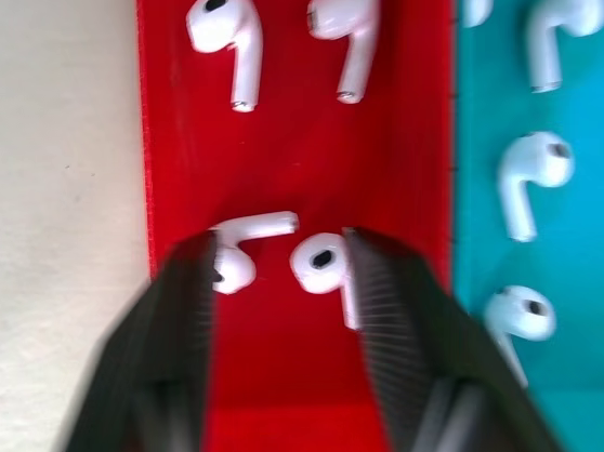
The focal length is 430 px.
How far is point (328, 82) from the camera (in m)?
0.13
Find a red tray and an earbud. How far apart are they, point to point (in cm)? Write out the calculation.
Red tray: pixel (238, 156), depth ~ 13.2 cm
Earbud: pixel (223, 17), depth ~ 11.7 cm
Offset across the image ~ 3.7 cm
Depth offset = 13.2 - 11.7 = 1.5 cm
Total distance = sqrt(offset across the image**2 + depth offset**2) = sqrt(3.7**2 + 1.5**2) = 4.0 cm
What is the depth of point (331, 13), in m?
0.12
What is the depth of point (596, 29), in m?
0.13
